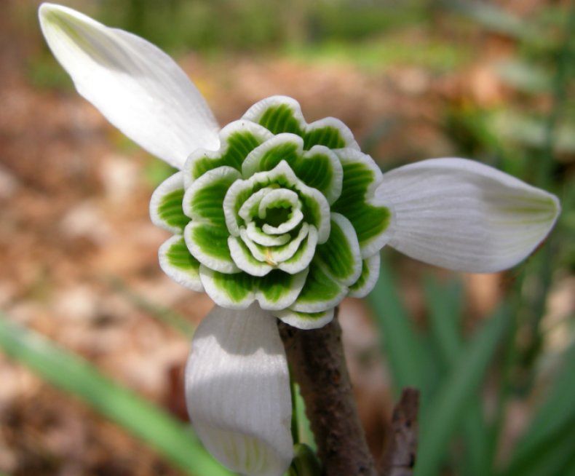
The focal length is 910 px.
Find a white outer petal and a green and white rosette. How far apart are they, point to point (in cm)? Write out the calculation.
White outer petal: pixel (466, 214), depth ~ 7.9 cm
Green and white rosette: pixel (275, 216), depth ~ 7.6 cm
Offset in the image plane ~ 1.7 cm
Depth offset = 7.9 - 7.6 = 0.3 cm
Distance = sqrt(offset in the image plane**2 + depth offset**2) = sqrt(1.7**2 + 0.3**2) = 1.7 cm
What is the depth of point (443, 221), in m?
0.079
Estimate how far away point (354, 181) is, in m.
0.075
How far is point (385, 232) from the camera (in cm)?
7.4
